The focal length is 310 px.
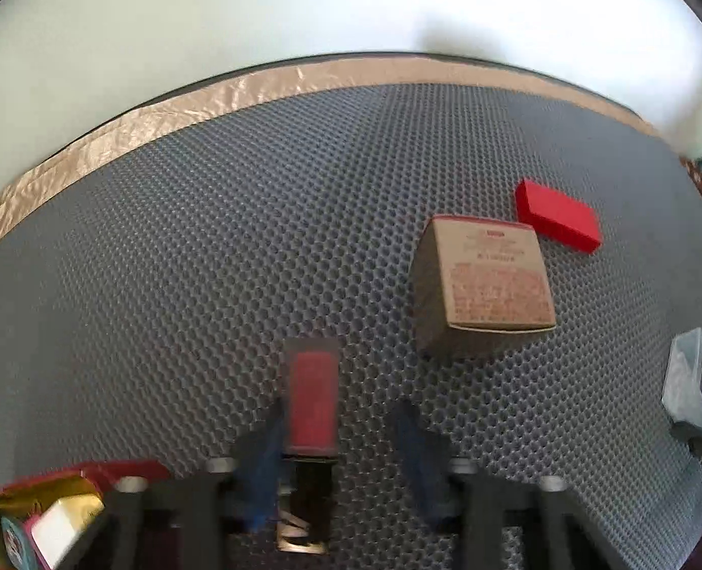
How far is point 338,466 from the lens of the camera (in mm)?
120

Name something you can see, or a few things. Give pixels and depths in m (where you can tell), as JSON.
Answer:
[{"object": "brown cardboard box", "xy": [494, 277], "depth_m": 0.103}, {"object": "flat red block", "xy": [557, 216], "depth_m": 0.163}, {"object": "grey mesh mat", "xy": [195, 277]}, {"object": "red lipstick", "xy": [310, 404], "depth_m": 0.108}]

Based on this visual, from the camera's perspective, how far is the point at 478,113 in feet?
0.753

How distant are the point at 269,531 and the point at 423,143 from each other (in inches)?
9.85

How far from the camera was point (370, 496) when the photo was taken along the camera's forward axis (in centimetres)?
11.4

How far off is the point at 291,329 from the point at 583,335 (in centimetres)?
17.4

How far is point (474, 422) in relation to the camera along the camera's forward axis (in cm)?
13.0

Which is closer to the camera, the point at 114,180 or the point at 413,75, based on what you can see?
the point at 114,180

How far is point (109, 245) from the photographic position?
0.517ft

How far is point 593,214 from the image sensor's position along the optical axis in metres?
0.167

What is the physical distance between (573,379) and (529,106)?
0.279 m

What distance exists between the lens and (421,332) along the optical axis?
13.5cm

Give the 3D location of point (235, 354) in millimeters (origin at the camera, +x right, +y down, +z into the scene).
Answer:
(-54, 32, 136)

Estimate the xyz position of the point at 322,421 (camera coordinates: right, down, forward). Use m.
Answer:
(-0.010, 0.050, 0.105)

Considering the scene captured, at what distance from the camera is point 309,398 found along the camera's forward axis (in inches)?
4.30

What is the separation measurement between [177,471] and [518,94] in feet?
1.407

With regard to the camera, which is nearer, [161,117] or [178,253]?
[178,253]
